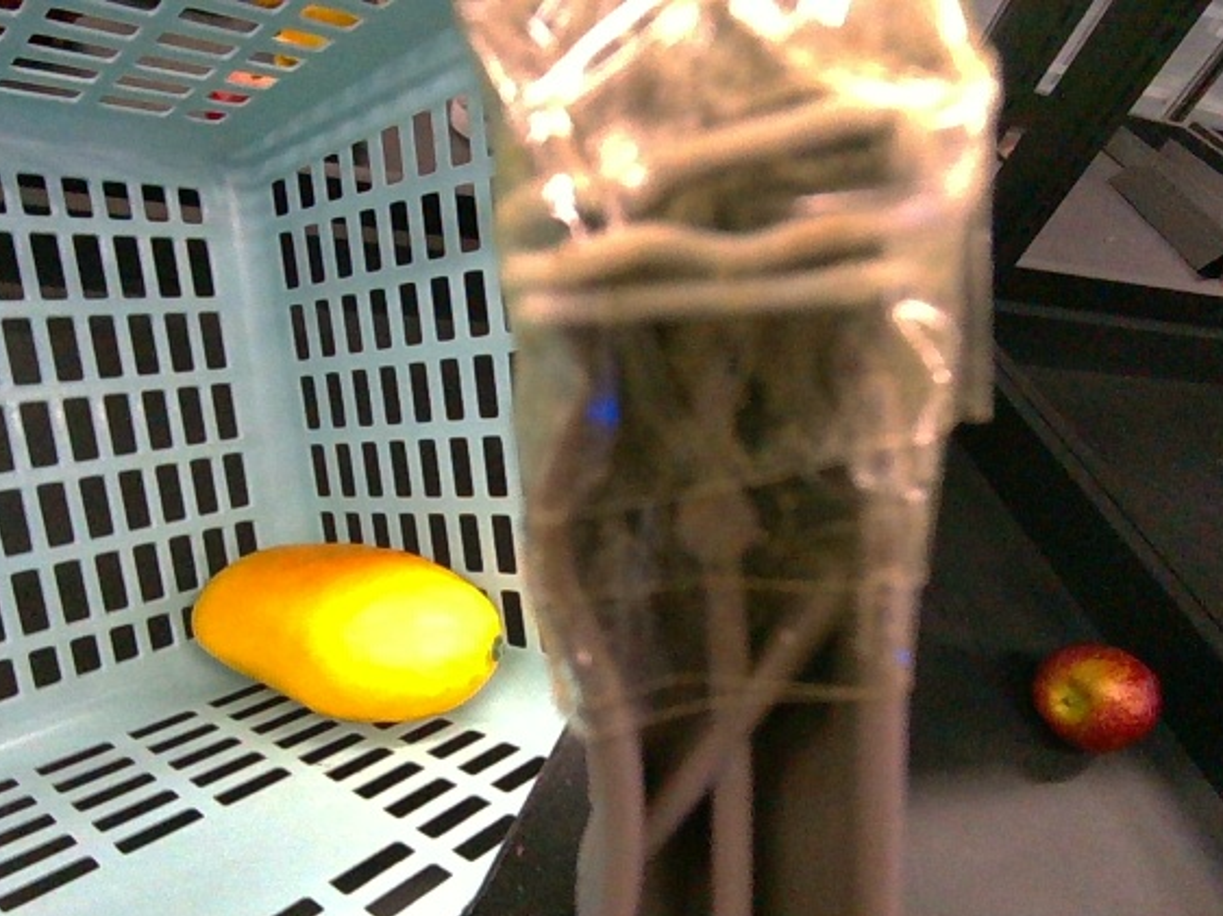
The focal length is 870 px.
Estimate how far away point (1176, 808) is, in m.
0.668
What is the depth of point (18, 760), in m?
0.291
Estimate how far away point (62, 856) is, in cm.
24.8
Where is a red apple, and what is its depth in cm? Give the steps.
Location: (1093, 697)
Endpoints: (1057, 735), (1134, 658)
Apparent size = √((1134 − 1057)² + (735 − 658)²) = 109 px
Physical size ≈ 8.6 cm
Distance from the camera = focal length × physical size / apparent size = 870 × 8.6 / 109 = 68.6 cm
